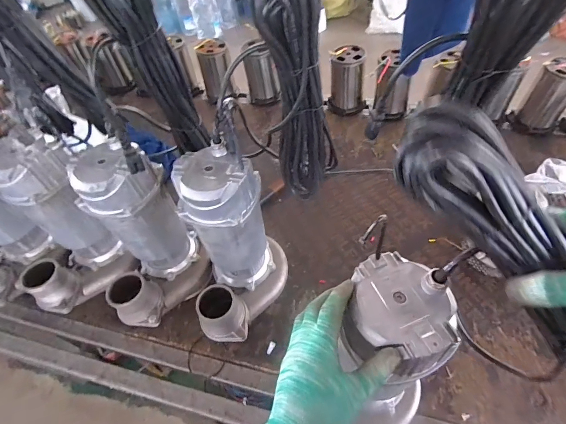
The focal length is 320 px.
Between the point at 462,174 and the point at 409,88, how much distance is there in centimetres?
100.4

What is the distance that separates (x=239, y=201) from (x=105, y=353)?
19.32 inches

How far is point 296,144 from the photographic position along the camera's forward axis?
524 millimetres

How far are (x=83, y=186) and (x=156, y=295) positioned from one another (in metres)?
0.257

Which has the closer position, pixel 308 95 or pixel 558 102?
pixel 308 95

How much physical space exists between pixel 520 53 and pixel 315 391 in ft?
1.263

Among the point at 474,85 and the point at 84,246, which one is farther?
the point at 84,246

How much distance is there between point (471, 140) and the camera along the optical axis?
239mm

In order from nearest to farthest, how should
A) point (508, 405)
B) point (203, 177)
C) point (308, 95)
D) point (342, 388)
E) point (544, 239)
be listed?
point (544, 239), point (342, 388), point (308, 95), point (203, 177), point (508, 405)

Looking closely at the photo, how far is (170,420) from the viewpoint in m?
1.533

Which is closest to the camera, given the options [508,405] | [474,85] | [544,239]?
[544,239]

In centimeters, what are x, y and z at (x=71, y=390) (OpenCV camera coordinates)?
(-98.4, 83.3, 153.0)

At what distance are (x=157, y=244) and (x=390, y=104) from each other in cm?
92.9

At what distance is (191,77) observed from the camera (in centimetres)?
132.9

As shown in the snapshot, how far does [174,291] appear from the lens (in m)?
0.721

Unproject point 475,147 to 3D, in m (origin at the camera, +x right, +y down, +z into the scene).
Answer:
(0.146, -0.049, 0.239)

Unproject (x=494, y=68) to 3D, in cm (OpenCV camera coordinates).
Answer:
(22.2, -15.0, 32.9)

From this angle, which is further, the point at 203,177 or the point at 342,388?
the point at 203,177

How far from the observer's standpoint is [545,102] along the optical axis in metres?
0.996

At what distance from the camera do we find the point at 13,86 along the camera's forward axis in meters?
0.539

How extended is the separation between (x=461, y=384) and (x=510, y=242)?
1.678ft

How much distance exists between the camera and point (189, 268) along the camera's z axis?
74.0 centimetres

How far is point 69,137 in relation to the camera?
0.706 metres
